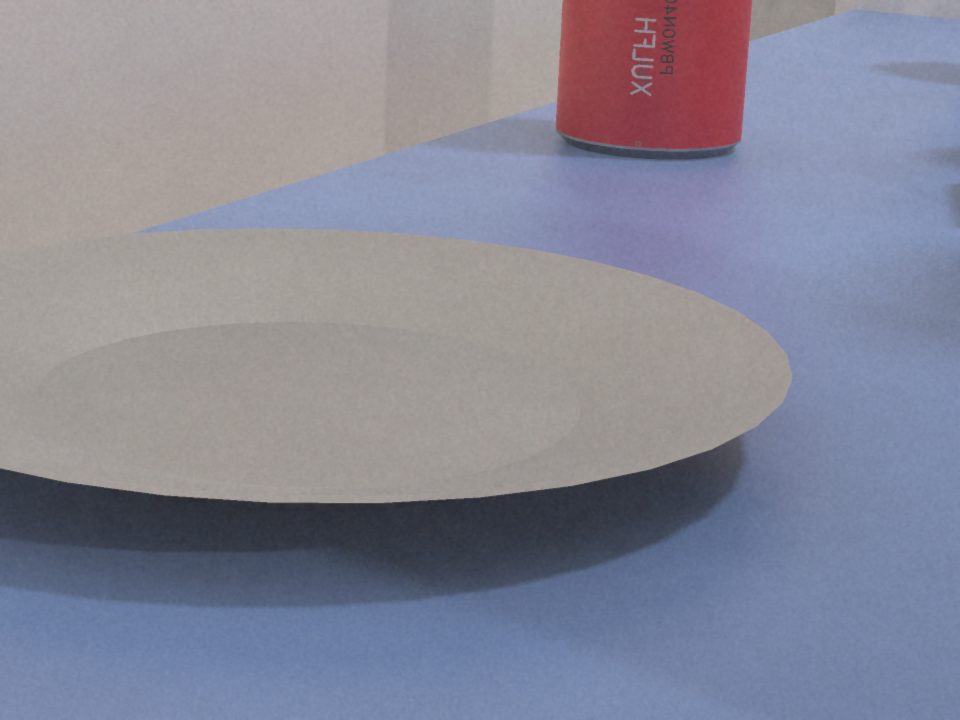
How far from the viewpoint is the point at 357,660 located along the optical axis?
350mm

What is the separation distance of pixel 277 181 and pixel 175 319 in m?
0.355

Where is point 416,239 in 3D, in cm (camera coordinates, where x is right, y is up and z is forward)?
(-1.8, 3.3, 57.3)

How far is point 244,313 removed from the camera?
538 mm

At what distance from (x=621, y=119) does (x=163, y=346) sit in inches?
12.75

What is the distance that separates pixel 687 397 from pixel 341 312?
0.118 m

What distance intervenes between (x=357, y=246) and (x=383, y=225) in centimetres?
9.9

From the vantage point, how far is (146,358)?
1.641ft

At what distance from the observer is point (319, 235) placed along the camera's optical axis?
22.60 inches

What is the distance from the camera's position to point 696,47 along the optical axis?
78.5 cm

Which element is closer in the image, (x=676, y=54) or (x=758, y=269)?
(x=758, y=269)

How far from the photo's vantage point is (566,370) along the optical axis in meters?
0.502

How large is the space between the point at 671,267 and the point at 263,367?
0.575 ft

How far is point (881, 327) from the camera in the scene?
1.881 ft

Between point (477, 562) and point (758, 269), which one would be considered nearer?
point (477, 562)

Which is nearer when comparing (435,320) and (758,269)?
(435,320)

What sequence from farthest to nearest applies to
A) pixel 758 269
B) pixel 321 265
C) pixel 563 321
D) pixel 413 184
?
pixel 413 184, pixel 758 269, pixel 321 265, pixel 563 321

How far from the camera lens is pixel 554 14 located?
3.635ft

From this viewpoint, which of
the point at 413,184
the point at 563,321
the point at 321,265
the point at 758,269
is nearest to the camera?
the point at 563,321

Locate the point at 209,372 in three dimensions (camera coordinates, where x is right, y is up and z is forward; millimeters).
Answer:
(-64, -3, 491)

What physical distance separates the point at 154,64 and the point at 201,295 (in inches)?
10.41

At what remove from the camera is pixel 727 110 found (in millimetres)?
802

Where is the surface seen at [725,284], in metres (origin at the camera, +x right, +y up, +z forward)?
(0.072, 0.022, 0.613)
